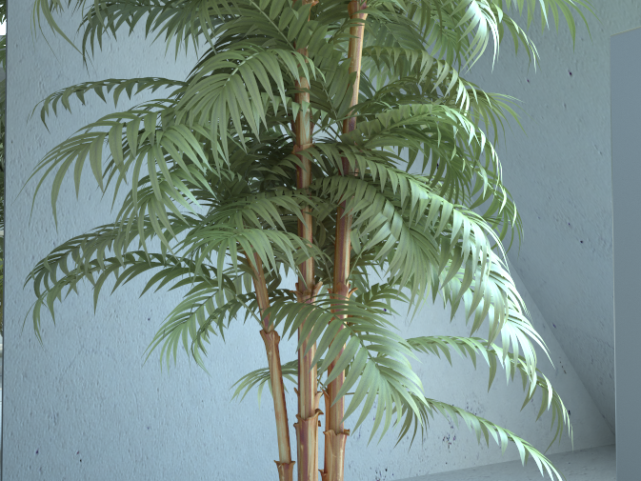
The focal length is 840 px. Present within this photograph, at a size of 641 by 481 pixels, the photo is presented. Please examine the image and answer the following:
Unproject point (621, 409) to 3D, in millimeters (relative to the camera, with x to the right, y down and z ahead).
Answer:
(142, 80, 395)

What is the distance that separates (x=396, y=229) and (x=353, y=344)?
0.59ft

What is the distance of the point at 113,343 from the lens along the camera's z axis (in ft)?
7.82

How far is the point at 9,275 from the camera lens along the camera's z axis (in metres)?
2.26

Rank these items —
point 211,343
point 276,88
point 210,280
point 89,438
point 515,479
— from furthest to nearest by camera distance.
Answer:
point 515,479
point 211,343
point 89,438
point 276,88
point 210,280

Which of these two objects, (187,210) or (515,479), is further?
(515,479)

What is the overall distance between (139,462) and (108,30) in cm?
122

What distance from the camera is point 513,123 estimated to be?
8.34 feet

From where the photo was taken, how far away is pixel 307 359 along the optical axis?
144 cm

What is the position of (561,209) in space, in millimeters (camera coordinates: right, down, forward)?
(759, -99, 2629)

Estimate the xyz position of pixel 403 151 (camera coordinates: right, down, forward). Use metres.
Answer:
(0.28, -0.30, 2.83)

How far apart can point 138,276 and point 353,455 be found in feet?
2.99

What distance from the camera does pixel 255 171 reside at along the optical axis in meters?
1.52

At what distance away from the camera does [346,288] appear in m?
1.44

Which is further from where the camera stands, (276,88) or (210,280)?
(276,88)

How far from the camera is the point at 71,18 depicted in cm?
234

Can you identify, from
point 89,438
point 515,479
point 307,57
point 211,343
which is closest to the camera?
point 307,57

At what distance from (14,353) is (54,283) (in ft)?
2.59

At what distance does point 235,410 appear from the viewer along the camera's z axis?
2.55m

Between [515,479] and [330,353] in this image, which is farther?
[515,479]

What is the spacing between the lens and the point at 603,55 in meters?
2.11

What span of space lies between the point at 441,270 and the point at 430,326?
1657mm

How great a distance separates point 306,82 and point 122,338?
1.24 m
